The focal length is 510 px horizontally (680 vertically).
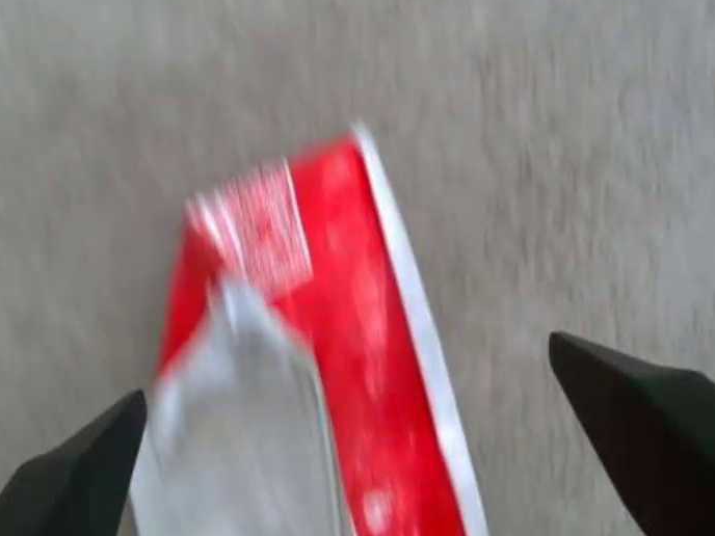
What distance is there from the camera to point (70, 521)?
0.086 m

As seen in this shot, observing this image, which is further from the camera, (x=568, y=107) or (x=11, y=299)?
(x=568, y=107)

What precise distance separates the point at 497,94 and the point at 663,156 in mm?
74

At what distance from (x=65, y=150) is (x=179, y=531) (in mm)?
83

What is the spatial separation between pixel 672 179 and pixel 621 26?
0.161ft

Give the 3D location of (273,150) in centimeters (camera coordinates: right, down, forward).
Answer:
(-2.6, -2.7, 15.6)

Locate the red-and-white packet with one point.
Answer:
[355, 359]

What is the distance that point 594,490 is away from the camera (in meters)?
0.177

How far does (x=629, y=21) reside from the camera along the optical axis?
0.213 m

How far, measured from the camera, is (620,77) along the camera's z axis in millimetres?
207

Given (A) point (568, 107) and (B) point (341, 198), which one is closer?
(B) point (341, 198)

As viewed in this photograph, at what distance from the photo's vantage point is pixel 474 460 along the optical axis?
0.535ft

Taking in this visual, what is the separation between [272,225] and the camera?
132 mm

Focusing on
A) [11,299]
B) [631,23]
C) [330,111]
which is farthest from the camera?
[631,23]

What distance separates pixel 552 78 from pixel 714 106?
7.8cm

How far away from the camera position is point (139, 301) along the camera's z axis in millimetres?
136

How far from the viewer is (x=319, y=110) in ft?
0.534

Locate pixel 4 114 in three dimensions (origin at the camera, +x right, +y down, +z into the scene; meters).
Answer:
(-0.096, -0.031, 0.131)
